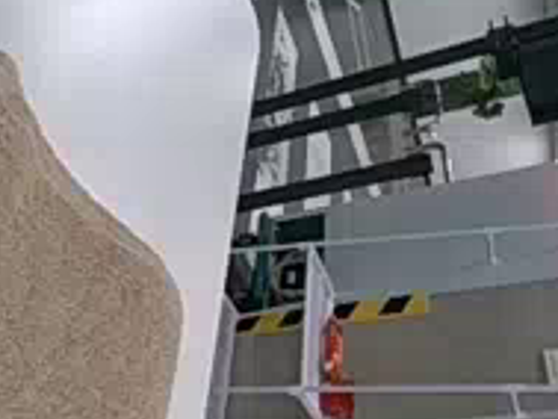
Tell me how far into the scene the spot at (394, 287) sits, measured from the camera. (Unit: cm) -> The camera sees the spot at (394, 287) at a depth of 241.3 cm.
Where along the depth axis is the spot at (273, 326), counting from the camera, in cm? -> The range from the camera to the spot at (273, 326) is 244.2 cm.
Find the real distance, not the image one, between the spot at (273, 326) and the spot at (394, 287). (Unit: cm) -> The segment joining the spot at (273, 326) and the spot at (394, 287) has a length of 46.7 cm.
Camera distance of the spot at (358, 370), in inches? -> The camera sees the spot at (358, 370) at a depth of 87.1 in.
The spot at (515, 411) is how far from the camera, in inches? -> Relative to the camera, the spot at (515, 411) sits at a depth of 70.4 in.
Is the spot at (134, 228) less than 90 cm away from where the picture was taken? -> yes
